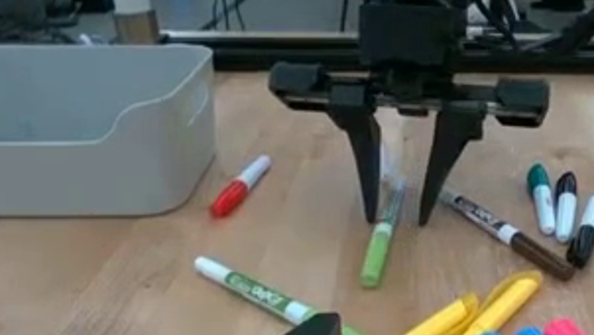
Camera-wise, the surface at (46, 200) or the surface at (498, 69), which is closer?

the surface at (46, 200)

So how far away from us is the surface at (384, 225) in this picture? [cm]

41.0cm

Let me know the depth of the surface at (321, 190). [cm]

48.2cm

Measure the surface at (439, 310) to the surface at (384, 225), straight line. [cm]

8.7cm

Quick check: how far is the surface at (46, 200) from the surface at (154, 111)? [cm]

10.2cm

